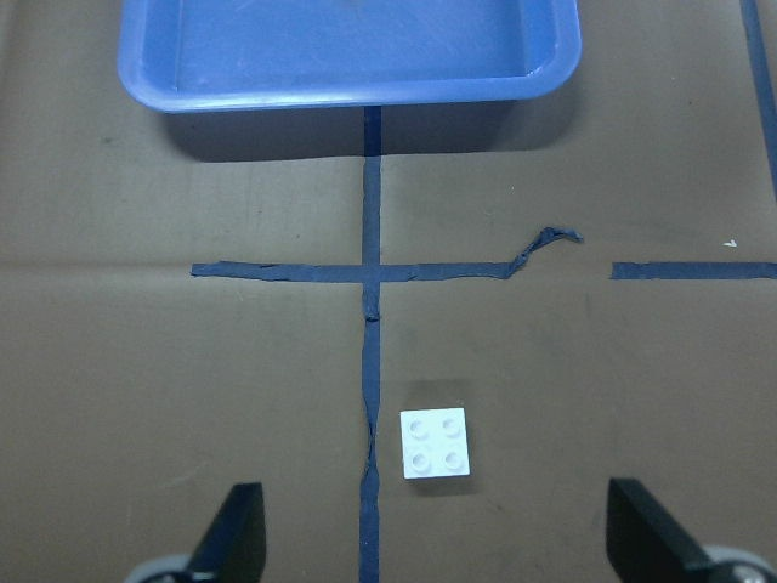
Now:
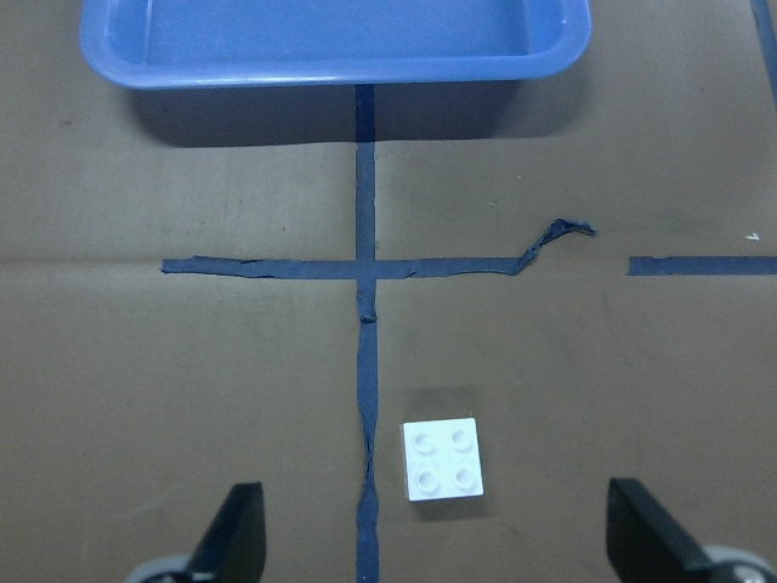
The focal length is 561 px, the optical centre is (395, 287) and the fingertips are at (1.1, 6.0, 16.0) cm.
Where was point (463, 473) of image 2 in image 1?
[451, 455]
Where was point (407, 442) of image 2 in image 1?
[403, 428]
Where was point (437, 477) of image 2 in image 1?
[429, 459]
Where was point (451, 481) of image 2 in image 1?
[441, 462]
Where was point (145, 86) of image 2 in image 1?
[175, 110]
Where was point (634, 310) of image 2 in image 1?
[615, 311]
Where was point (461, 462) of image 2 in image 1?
[451, 446]
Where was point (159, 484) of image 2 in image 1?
[191, 459]
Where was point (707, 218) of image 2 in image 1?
[688, 226]
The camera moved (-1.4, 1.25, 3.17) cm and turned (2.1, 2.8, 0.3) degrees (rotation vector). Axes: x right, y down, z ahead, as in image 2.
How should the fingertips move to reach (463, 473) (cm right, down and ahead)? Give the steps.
Same point in image 1: (451, 455)
Lens distortion: small
Corrected for the turn = (451, 455) rotated by (-2.1, -2.8, -0.3) degrees = (425, 477)
Shift in x = 425 − 463 = -38 px
Pixels from centre = 425 − 395 = 30 px
Depth = (focal length × move right − pixels from centre × move ahead) ÷ shift = (561 × (-1.4) − 30 × 3.17) ÷ (-38) = (-785.4 − 95.1) ÷ (-38) = -880.5 ÷ (-38) = 23.2 cm
Right of the camera = (x − centre x) × depth ÷ focal length = (463 − 395) × 23.2 ÷ 561 = 2.8 cm
Down from the camera = (y − centre y) × depth ÷ focal length = (473 − 287) × 23.2 ÷ 561 = 7.7 cm
Offset = (right, down, depth) − fingertips = (2.8, 7.7, 23.2) − (1.1, 6.0, 16.0) = (1.7, 1.7, 7.2) cm
Between the fingers? no
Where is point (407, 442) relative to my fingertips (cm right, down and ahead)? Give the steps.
Same point in image 1: (403, 428)
Lens distortion: small
Corrected for the turn = (403, 428) rotated by (-2.1, -2.8, -0.3) degrees = (376, 450)
Shift in x = 376 − 407 = -31 px
Pixels from centre = 376 − 395 = -19 px
Depth = (focal length × move right − pixels from centre × move ahead) ÷ shift = (561 × (-1.4) − (-19) × 3.17) ÷ (-31) = (-785.4 − (-60.23)) ÷ (-31) = -725.17 ÷ (-31) = 23.4 cm
Right of the camera = (x − centre x) × depth ÷ focal length = (407 − 395) × 23.4 ÷ 561 = 0.5 cm
Down from the camera = (y − centre y) × depth ÷ focal length = (442 − 287) × 23.4 ÷ 561 = 6.5 cm
Offset = (right, down, depth) − fingertips = (0.5, 6.5, 23.4) − (1.1, 6.0, 16.0) = (-0.6, 0.5, 7.4) cm
Between the fingers? no
